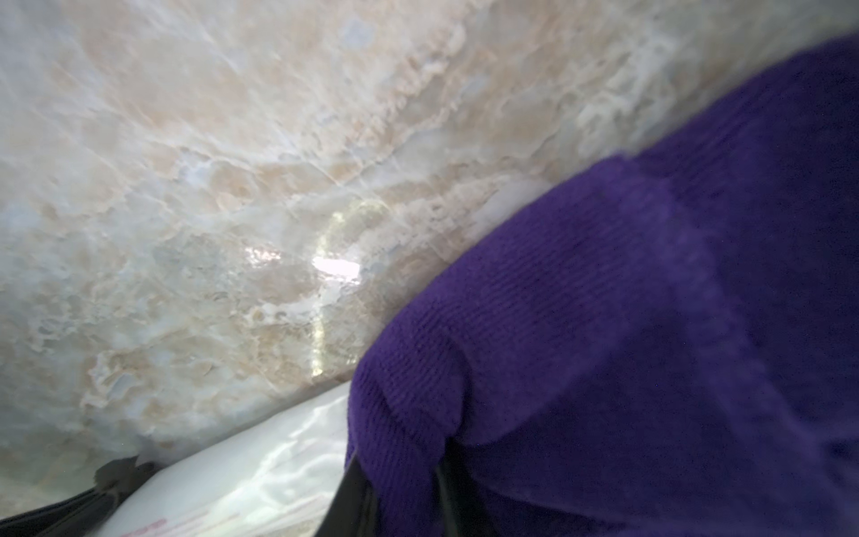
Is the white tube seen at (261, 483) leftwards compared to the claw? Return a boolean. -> True
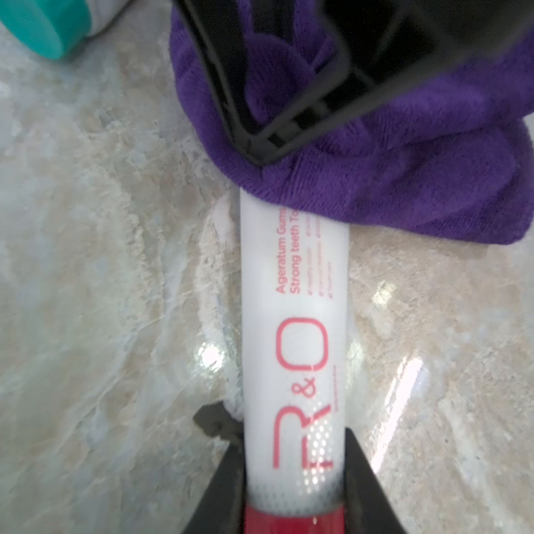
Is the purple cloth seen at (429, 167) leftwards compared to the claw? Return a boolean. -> False
